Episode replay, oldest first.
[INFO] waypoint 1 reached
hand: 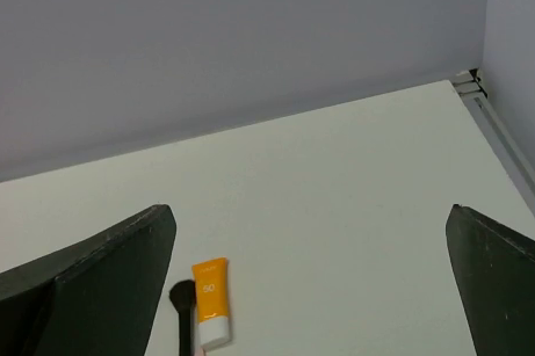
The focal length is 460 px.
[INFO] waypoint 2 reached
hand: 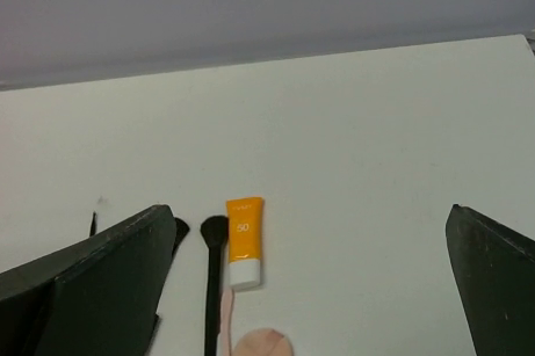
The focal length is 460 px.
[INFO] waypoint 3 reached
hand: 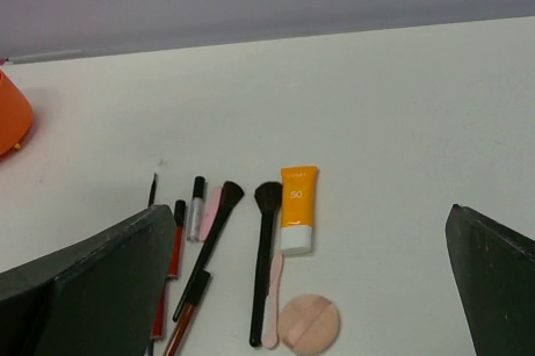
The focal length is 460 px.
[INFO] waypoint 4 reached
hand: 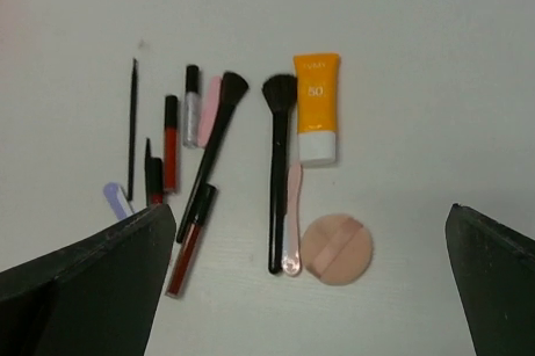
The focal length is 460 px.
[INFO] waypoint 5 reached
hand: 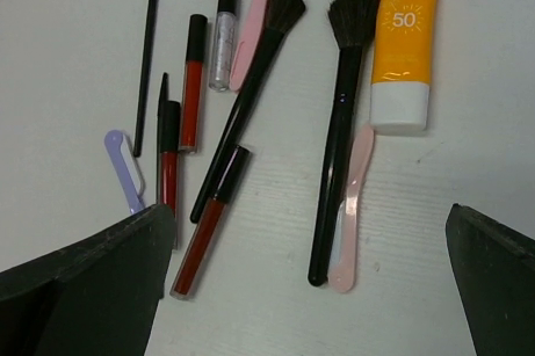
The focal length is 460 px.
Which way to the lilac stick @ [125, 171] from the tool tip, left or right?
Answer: My answer: left.
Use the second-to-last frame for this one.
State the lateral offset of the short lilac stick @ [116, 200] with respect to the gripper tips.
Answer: About 18.3 centimetres left.
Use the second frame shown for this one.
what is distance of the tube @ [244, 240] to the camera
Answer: 51.2 centimetres or so.
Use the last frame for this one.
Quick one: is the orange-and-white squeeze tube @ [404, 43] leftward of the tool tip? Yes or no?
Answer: No
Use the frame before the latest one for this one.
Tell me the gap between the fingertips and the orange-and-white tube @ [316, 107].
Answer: About 27.7 centimetres.
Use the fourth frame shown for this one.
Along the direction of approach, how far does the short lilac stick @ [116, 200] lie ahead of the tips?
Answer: Approximately 16.7 centimetres.
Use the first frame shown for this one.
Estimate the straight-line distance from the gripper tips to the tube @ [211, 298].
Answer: Distance is 43.6 centimetres.
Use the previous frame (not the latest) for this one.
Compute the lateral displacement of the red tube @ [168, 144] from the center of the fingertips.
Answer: It's 13.5 centimetres left.
